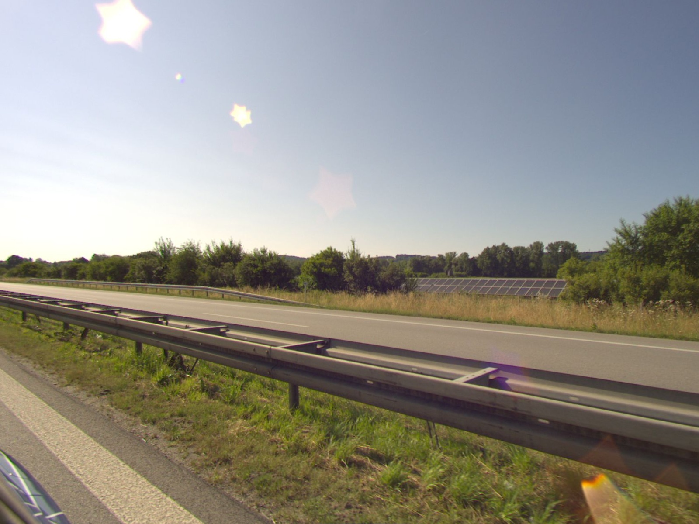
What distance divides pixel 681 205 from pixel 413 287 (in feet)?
195

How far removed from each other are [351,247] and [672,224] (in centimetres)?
5538

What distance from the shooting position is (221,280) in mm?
46457

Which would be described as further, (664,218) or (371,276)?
(664,218)

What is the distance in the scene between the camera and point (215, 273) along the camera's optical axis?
4614cm

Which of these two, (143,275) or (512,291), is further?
(143,275)

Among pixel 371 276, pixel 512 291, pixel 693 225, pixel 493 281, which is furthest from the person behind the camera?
pixel 693 225

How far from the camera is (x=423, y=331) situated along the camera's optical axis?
40.3 ft

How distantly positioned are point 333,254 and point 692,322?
24.2 m

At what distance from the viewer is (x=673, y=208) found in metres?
67.6

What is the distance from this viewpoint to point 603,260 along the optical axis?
74564mm

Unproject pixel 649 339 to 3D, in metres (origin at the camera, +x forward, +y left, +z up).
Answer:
(11.52, -8.11, -2.03)

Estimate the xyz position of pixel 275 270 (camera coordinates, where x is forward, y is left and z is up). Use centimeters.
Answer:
(3977, 667, -73)

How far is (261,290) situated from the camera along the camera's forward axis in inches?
1629

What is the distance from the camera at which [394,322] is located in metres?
15.4

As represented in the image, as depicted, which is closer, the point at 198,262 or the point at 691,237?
the point at 198,262

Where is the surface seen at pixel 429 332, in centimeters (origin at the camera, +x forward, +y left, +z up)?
(1228, -227, -193)

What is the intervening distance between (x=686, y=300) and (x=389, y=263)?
18.4 metres

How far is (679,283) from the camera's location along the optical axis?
67.6 ft

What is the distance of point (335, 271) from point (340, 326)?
22.2 m

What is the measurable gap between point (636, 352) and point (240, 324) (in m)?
10.5

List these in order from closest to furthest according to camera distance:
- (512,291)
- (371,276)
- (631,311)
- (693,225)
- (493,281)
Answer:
(631,311) → (371,276) → (512,291) → (493,281) → (693,225)

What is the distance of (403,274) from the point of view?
31876 mm
